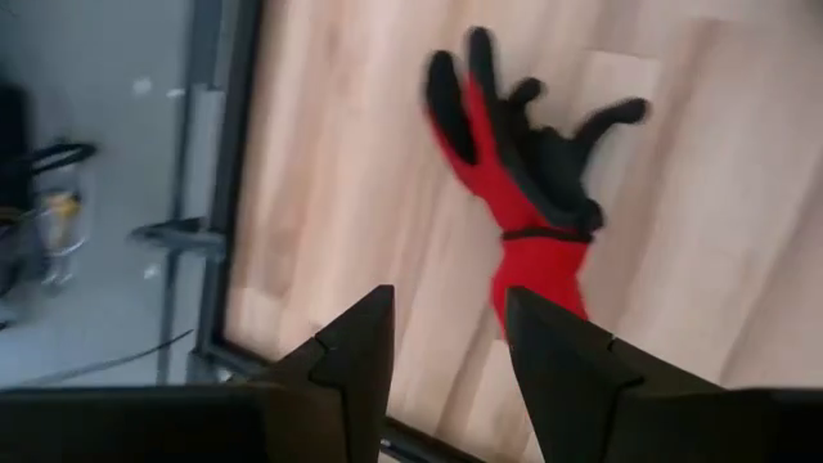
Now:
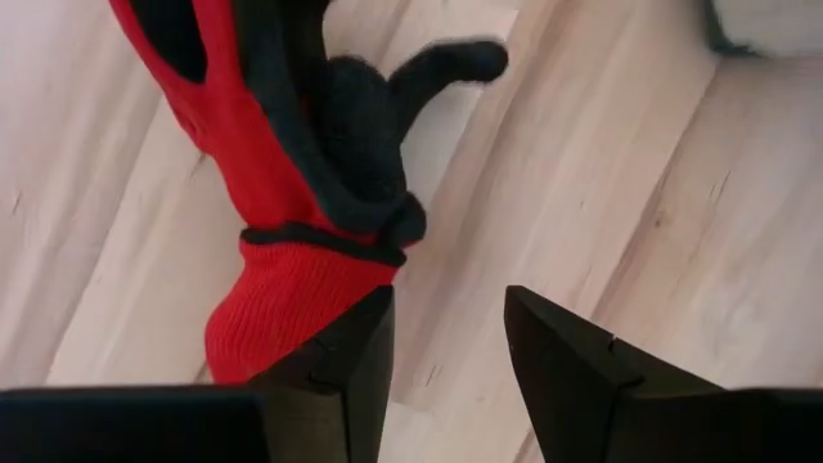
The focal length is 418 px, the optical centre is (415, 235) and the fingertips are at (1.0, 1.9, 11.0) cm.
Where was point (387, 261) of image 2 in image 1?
[582, 240]
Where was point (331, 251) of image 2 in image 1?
[550, 238]
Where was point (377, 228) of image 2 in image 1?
[573, 224]
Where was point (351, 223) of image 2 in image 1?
[559, 223]
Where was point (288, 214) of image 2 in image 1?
[526, 221]
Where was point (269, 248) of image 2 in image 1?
[516, 241]
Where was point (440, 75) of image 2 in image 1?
[602, 125]
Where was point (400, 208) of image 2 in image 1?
[585, 211]
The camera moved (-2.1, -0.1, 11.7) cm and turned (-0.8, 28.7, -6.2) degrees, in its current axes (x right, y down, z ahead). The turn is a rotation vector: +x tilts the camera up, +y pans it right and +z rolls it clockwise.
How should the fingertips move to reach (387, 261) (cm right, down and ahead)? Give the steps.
Match in image 1: (582, 240)
Lens distortion: small, but there's too little parallax to triangulate reliably
Estimated depth ~ 12.3 cm
Right of the camera = (x - centre x) * depth / focal length = (387 - 415) * 12.3 / 418 = -0.8 cm
Down from the camera = (y - centre y) * depth / focal length = (261 - 235) * 12.3 / 418 = 0.8 cm
From the fingertips = (right, down, depth) - fingertips = (-0.8, 0.8, 12.3) - (1.0, 1.9, 11.0) = (-1.8, -1.1, 1.3) cm
If I closed now, would that point be between the fingertips? no
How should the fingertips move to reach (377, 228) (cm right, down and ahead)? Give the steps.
Match in image 1: (573, 224)
Lens distortion: small, but there's too little parallax to triangulate reliably
Estimated depth ~ 11.9 cm
Right of the camera = (x - centre x) * depth / focal length = (377 - 415) * 11.9 / 418 = -1.1 cm
Down from the camera = (y - centre y) * depth / focal length = (228 - 235) * 11.9 / 418 = -0.2 cm
From the fingertips = (right, down, depth) - fingertips = (-1.1, -0.2, 11.9) - (1.0, 1.9, 11.0) = (-2.1, -2.1, 0.9) cm
If I closed now, would that point be between the fingertips? no
